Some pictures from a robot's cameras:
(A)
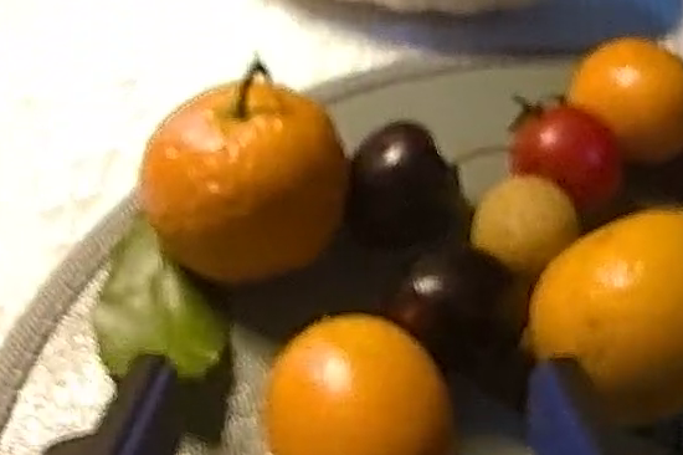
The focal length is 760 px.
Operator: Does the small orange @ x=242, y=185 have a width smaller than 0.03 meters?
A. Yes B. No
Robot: B
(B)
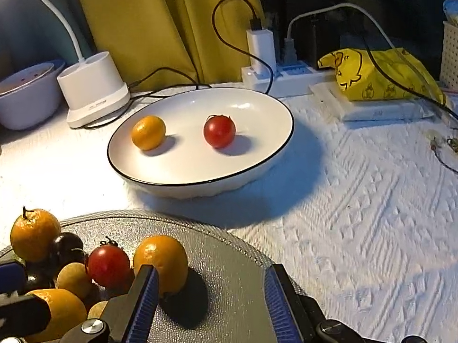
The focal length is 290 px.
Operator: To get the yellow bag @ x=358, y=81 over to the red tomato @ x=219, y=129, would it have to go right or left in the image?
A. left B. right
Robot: A
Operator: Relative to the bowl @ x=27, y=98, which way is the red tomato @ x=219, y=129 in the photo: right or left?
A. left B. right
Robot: B
